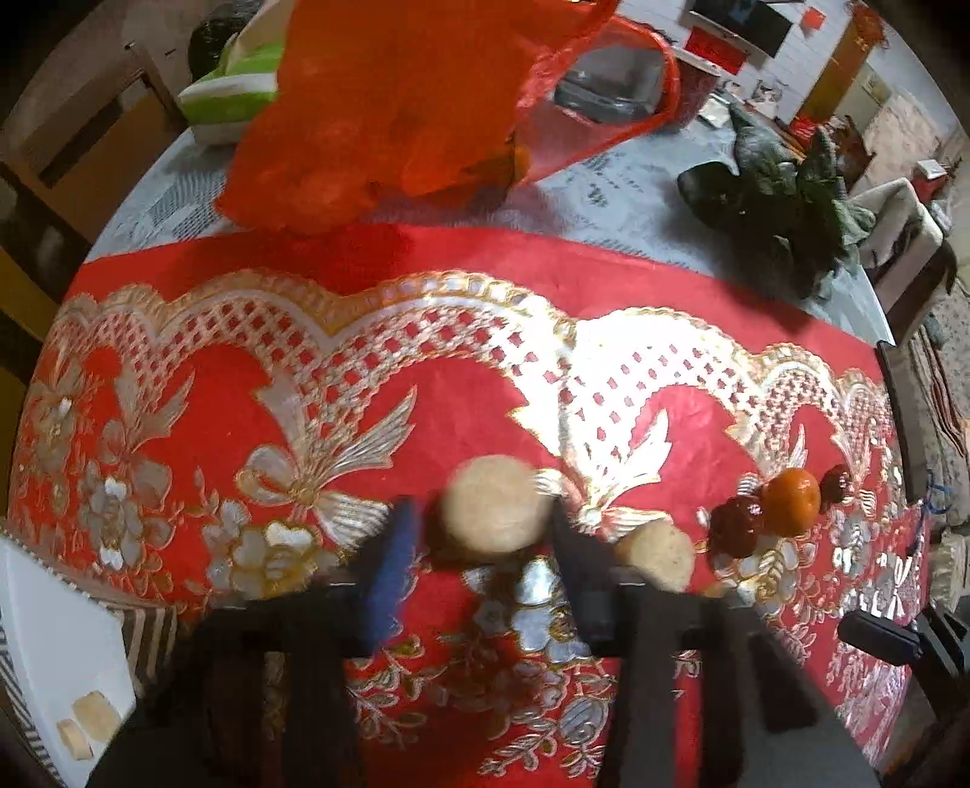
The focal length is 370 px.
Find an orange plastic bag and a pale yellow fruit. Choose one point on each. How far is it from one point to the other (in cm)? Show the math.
Orange plastic bag: pixel (399, 99), depth ≈ 9.3 cm
Pale yellow fruit: pixel (493, 507), depth ≈ 11.0 cm
Offset in the image plane ≈ 13.9 cm
Depth offset = 11.0 - 9.3 = 1.7 cm
Straight-line distance = √(offset in the image plane² + depth offset²) = √(13.9² + 1.7²) = 14.0 cm
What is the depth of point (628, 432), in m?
0.146
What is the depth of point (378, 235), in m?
0.167
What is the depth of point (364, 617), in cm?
6.7
